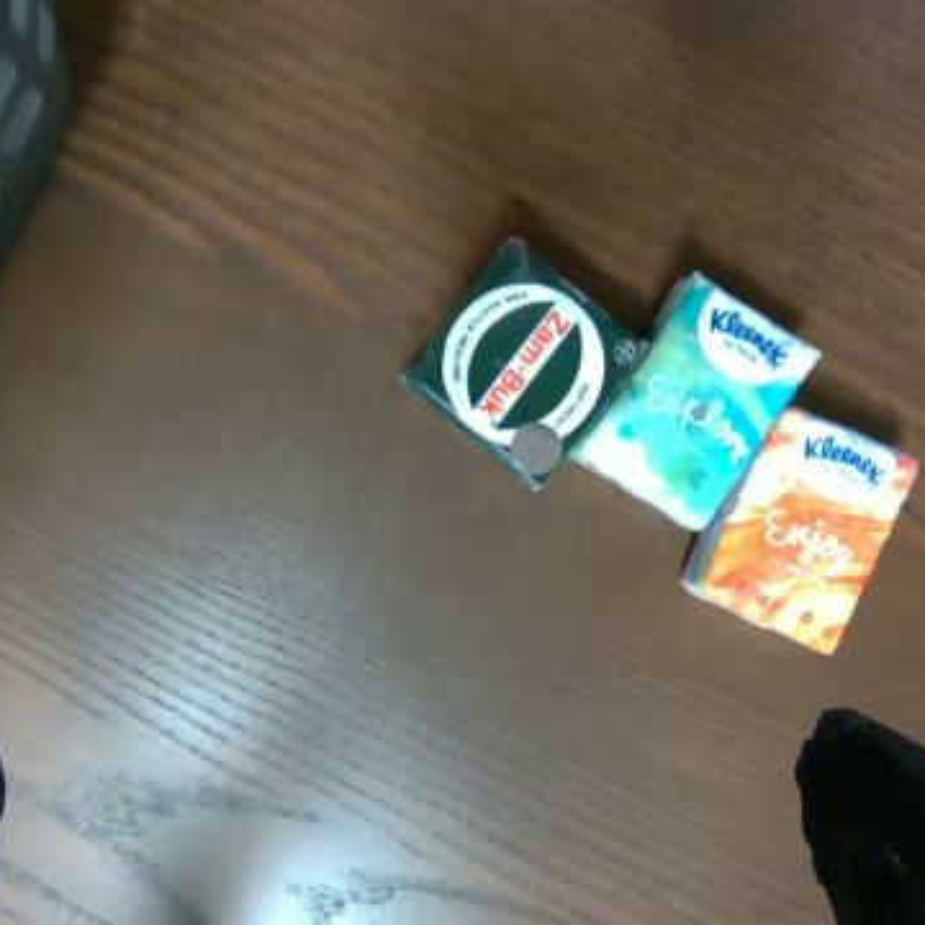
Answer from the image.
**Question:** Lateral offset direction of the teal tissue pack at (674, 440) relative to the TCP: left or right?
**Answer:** Right.

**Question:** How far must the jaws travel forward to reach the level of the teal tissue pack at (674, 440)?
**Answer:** 7.3 in.

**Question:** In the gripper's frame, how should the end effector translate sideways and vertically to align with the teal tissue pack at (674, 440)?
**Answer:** Right by 3.8 in and down by 1.7 in.

